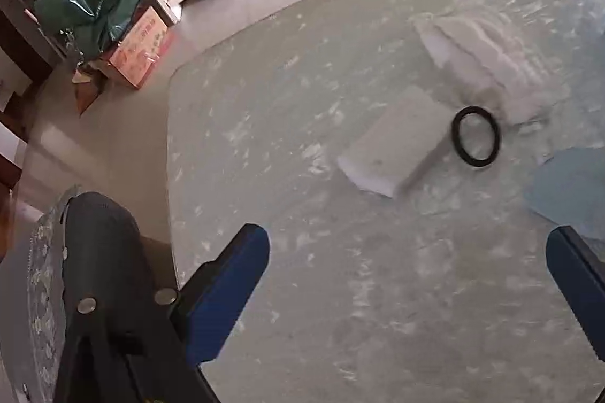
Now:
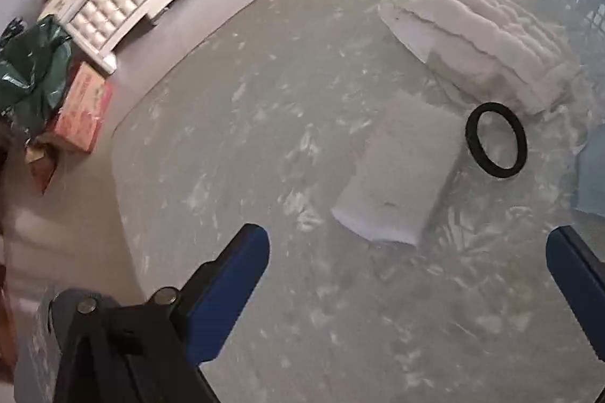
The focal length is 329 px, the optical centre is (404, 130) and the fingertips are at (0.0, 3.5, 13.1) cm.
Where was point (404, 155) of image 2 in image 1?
[401, 133]
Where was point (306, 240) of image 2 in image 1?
[312, 180]
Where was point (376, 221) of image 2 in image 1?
[367, 174]
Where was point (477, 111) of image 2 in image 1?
[464, 111]
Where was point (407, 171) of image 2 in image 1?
[399, 144]
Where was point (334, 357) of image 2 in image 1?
[304, 274]
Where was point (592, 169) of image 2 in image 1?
[551, 179]
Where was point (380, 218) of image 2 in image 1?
[370, 173]
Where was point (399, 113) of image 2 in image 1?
[409, 102]
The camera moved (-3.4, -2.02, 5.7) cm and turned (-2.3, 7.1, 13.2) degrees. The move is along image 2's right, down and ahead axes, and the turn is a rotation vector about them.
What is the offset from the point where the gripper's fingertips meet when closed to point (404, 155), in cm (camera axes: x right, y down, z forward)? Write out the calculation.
Same point in image 1: (401, 133)
Lens distortion: small
Without the rotation = (401, 133) rotated by (2.3, -7.1, -13.2) degrees = (360, 125)
Disparity in x = 360 - 404 = -44 px
Pixels from centre = 360 - 404 = -44 px
Depth = (focal length * move right - pixels from centre * move ahead) / disparity = (329 * (-3.4) - (-44) * 5.7) / (-44) = (-1118.6 - (-250.8)) / (-44) = -867.8 / (-44) = 19.7 cm
Right of the camera = (x - centre x) * depth / focal length = (404 - 404) * 19.7 / 329 = 0.0 cm
Down from the camera = (y - centre y) * depth / focal length = (155 - 130) * 19.7 / 329 = 1.5 cm
Offset = (right, down, depth) - fingertips = (0.0, 1.5, 19.7) - (0.0, 3.5, 13.1) = (0.0, -2.0, 6.6) cm
If I closed now, would that point be between the fingertips? no
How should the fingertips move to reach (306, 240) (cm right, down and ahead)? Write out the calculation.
Same point in image 1: (312, 180)
Lens distortion: too large to triangulate
Estimated depth ~ 19.4 cm
Right of the camera ~ -6.2 cm
Down from the camera ~ 7.0 cm
Offset = (right, down, depth) - fingertips = (-6.2, 7.0, 19.4) - (0.0, 3.5, 13.1) = (-6.2, 3.5, 6.3) cm
If I closed now, would that point be between the fingertips? no
